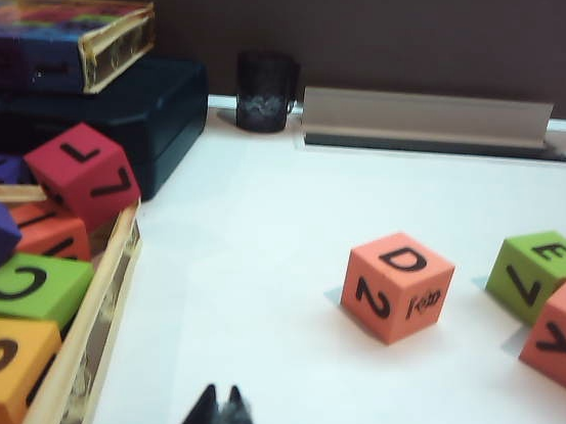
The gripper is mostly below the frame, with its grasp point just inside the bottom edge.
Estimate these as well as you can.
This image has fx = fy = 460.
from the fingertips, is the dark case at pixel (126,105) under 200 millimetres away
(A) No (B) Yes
(A) No
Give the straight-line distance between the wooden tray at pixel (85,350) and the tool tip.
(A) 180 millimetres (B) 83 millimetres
(A) 180 millimetres
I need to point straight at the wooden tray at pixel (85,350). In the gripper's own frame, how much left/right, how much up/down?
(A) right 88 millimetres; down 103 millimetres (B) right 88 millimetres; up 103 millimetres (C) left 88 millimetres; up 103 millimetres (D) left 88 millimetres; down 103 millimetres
(D) left 88 millimetres; down 103 millimetres
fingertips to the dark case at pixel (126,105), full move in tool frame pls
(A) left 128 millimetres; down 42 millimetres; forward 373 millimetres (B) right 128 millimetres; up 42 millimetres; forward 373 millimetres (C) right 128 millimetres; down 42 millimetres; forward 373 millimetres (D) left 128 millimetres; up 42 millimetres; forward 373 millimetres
(A) left 128 millimetres; down 42 millimetres; forward 373 millimetres
